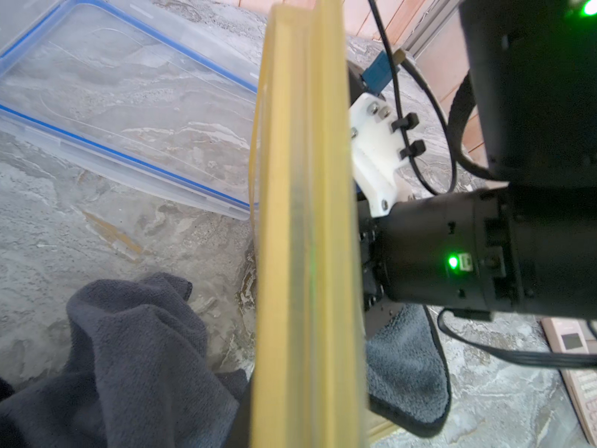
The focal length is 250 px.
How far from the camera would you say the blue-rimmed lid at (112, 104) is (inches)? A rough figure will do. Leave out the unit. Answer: 8
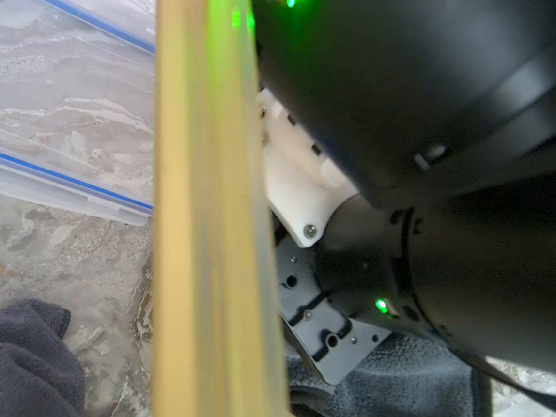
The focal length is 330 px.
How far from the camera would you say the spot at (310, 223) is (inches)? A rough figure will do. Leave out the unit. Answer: 5
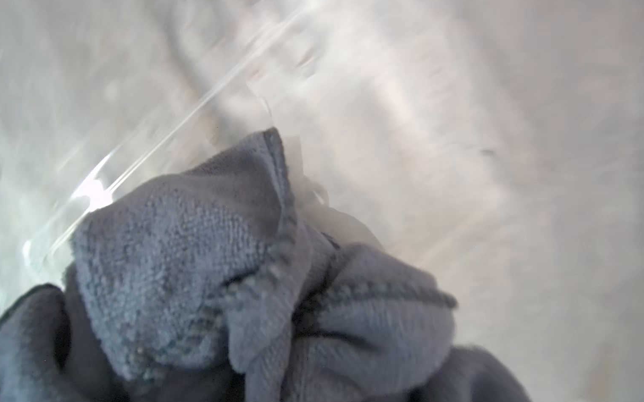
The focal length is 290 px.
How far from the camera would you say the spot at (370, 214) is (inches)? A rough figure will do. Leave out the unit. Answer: 6
